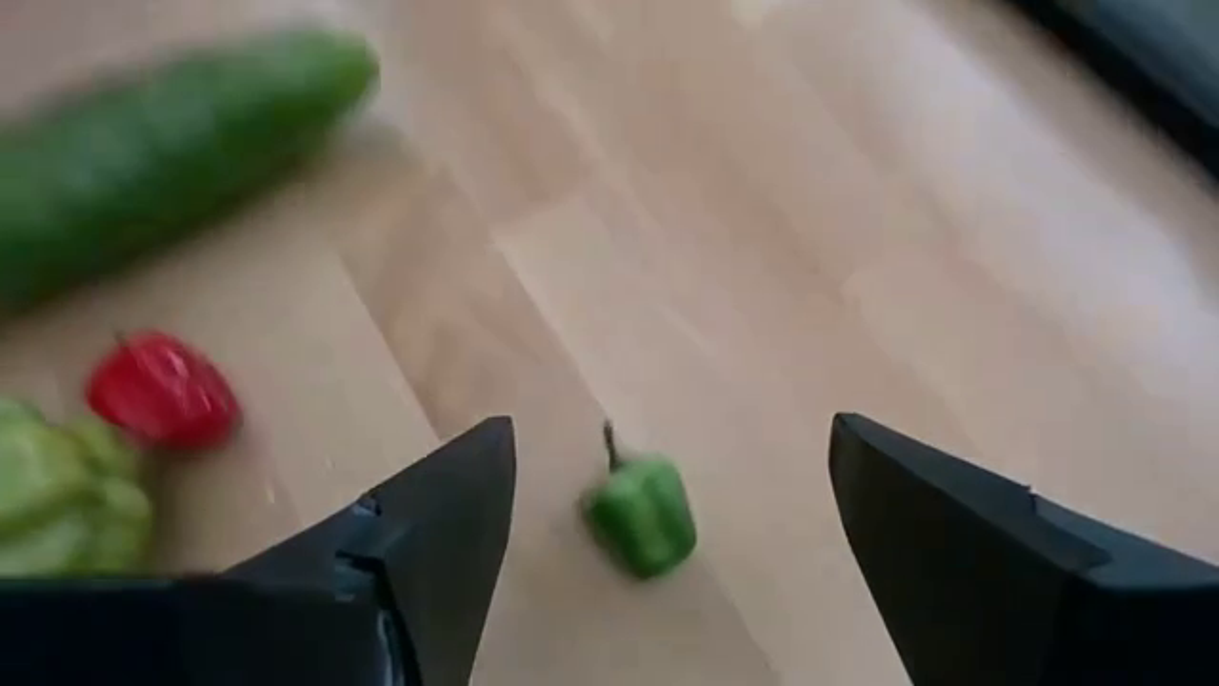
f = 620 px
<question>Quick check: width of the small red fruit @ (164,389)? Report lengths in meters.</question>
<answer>Approx. 0.029 meters.</answer>
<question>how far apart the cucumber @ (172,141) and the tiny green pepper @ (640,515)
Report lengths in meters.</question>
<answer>Approx. 0.182 meters.</answer>
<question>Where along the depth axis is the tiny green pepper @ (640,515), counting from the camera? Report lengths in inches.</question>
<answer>Approx. 6.9 inches.</answer>
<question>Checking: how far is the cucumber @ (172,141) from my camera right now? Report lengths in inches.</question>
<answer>Approx. 7.5 inches.</answer>
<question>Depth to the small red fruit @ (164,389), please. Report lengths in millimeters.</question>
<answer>Approx. 176 millimeters.</answer>
